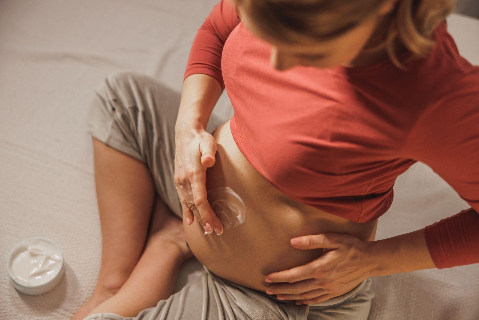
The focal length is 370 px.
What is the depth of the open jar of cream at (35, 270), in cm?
85.8
